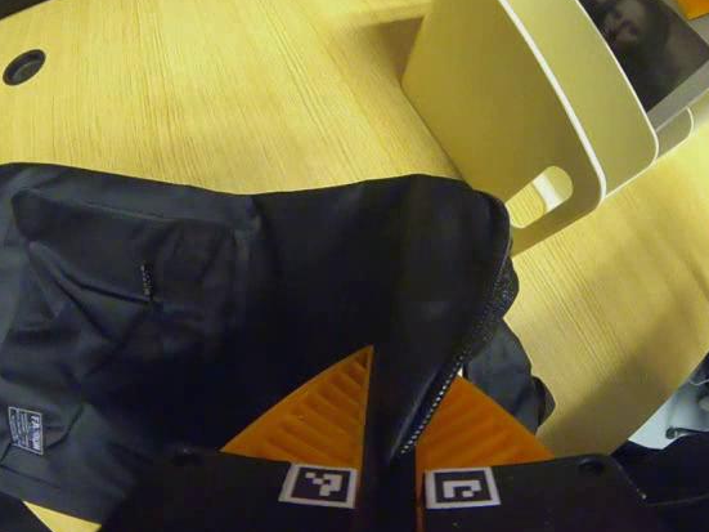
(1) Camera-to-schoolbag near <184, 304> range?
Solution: ~285 millimeters
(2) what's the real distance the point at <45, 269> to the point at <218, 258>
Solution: ~145 millimeters
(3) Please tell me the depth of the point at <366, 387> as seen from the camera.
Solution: ~123 millimeters
